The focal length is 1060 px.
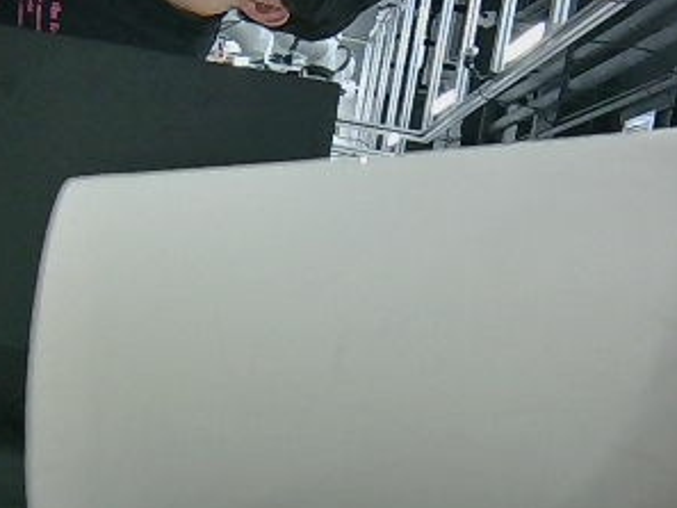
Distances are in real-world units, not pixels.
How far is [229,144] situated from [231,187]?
1.865 feet

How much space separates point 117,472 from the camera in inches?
5.17

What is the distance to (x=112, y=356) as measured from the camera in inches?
5.15

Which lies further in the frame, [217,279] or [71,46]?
[71,46]

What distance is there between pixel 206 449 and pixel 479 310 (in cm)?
3.7

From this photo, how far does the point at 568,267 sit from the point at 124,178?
0.062m

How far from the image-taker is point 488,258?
0.406ft

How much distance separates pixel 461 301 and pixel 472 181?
0.68 inches

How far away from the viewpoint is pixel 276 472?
12.6 centimetres

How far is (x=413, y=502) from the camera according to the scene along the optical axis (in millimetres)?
123

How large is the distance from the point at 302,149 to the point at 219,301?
1.911 ft

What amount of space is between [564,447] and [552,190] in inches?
1.22

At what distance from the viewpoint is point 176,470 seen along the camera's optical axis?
129 millimetres

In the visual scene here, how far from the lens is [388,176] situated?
0.443ft

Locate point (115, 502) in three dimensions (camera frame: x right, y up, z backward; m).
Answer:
(-0.029, -0.032, -0.133)

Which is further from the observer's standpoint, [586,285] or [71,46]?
[71,46]

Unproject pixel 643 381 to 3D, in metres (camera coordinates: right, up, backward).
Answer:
(0.034, -0.014, -0.117)

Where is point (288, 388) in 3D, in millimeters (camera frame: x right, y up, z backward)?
(-6, -16, -124)

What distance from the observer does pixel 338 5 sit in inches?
52.56

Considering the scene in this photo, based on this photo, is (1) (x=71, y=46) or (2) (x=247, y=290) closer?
(2) (x=247, y=290)

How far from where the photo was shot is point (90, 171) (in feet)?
2.294
